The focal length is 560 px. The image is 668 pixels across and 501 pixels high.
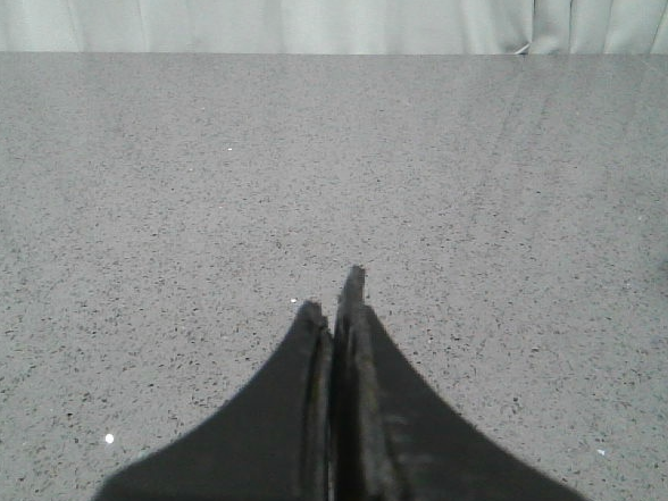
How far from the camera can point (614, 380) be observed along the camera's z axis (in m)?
0.326

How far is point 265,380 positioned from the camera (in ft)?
0.289

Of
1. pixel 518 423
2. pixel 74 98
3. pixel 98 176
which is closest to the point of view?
pixel 518 423

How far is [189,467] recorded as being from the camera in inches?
2.45

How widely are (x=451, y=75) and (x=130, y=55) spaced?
0.430 m

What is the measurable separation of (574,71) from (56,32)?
27.09 inches

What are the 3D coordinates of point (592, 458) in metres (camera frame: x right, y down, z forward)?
(0.130, 0.104, 0.287)

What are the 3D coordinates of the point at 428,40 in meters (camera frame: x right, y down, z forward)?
(0.132, -0.292, 0.759)

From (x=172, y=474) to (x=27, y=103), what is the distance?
2.195 feet

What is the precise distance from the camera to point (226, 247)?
0.420 m

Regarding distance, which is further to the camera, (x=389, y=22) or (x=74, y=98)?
(x=389, y=22)

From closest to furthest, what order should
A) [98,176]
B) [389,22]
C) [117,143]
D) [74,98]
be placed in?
[98,176] → [117,143] → [74,98] → [389,22]

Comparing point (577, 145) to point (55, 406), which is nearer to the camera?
point (55, 406)

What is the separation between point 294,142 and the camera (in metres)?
0.554

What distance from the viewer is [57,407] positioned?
31.0 cm

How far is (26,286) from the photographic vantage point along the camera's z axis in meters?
0.384

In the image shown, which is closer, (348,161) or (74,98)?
(348,161)

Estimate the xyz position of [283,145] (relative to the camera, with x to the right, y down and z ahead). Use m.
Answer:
(-0.050, -0.104, 0.547)

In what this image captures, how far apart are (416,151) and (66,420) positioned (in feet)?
1.231

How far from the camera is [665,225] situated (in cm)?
44.7

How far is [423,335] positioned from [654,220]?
241mm

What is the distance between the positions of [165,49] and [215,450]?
0.779 metres

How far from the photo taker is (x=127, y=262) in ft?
1.330
